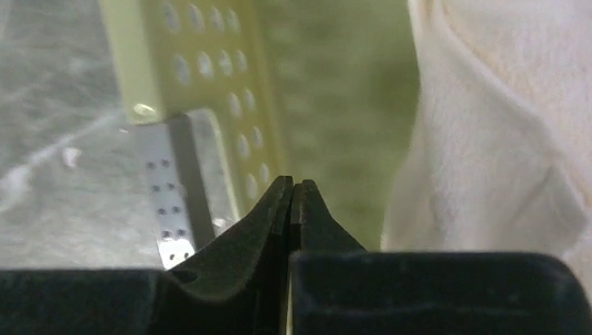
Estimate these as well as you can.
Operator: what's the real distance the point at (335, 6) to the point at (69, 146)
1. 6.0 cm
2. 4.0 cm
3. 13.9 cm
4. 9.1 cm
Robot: 3
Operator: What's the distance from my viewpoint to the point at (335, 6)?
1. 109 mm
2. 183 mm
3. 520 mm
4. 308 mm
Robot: 2
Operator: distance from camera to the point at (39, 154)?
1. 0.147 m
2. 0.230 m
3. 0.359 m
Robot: 2
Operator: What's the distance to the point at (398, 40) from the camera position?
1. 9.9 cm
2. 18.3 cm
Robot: 2
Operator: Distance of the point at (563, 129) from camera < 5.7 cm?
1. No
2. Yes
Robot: 1
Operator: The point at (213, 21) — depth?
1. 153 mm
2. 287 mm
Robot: 1
